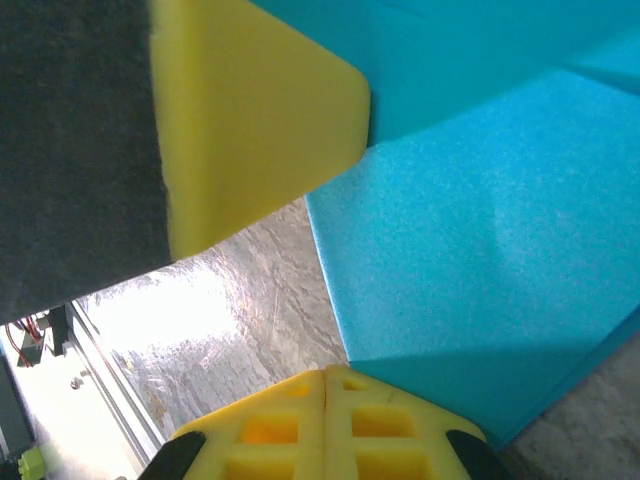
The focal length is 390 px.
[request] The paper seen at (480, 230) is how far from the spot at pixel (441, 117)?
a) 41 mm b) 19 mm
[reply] b)
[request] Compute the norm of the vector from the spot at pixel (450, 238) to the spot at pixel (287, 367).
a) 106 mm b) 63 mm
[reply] b)
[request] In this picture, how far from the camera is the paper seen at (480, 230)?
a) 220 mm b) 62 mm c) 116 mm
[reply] b)
